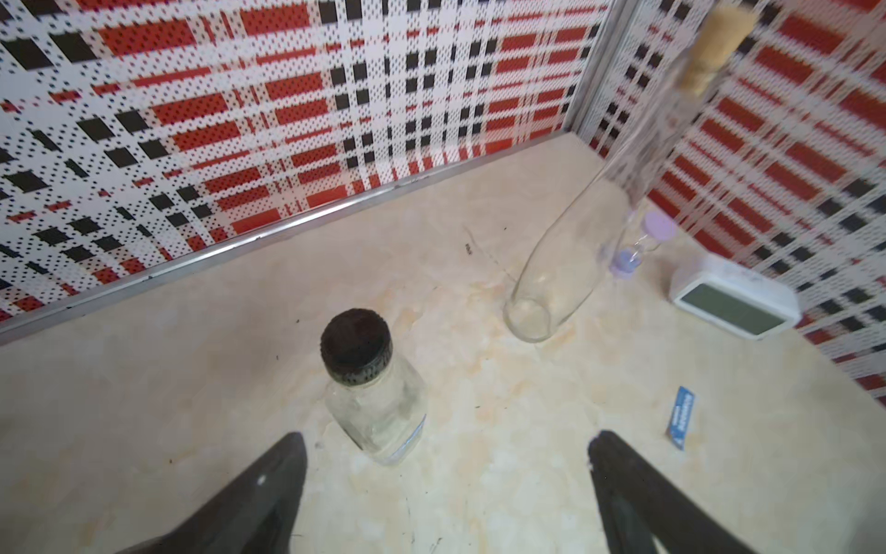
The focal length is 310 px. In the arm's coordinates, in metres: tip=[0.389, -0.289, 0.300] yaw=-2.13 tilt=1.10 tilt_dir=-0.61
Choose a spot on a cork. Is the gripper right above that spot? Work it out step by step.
Cork: pixel (730, 21)
Spot straight below the gripper: (423, 495)
Error right in the picture ≈ 0.139 m
Error up in the picture ≈ 0.172 m
Picture right, in the arm's axes = (cos(yaw), sin(yaw)) = (cos(-2.13), sin(-2.13)) = (-0.531, -0.848)
Picture up, in the arm's axes = (-sin(yaw), cos(yaw)) = (0.848, -0.531)
Move = error right · picture right + error up · picture up = 0.139 · (-0.531, -0.848) + 0.172 · (0.848, -0.531) = (0.072, -0.209) m
New position = tip + move = (0.389, -0.289) + (0.072, -0.209) = (0.461, -0.498) m
Length of the move = √(0.072² + (-0.209)²) = 0.221 m
Lined up (within 0.02 m)? 0.221 ≥ 0.02, so no
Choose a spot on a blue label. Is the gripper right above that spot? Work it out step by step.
Blue label: pixel (678, 425)
Spot straight below the gripper: (423, 495)
Error right in the picture ≈ 0.315 m
Error up in the picture ≈ 0.066 m
Picture right, in the arm's axes = (cos(yaw), sin(yaw)) = (cos(-2.13), sin(-2.13)) = (-0.531, -0.848)
Picture up, in the arm's axes = (-sin(yaw), cos(yaw)) = (0.848, -0.531)
Move = error right · picture right + error up · picture up = 0.315 · (-0.531, -0.848) + 0.066 · (0.848, -0.531) = (-0.111, -0.302) m
New position = tip + move = (0.389, -0.289) + (-0.111, -0.302) = (0.278, -0.591) m
Length of the move = √((-0.111)² + (-0.302)²) = 0.322 m
Lined up (within 0.02 m)? 0.322 ≥ 0.02, so no
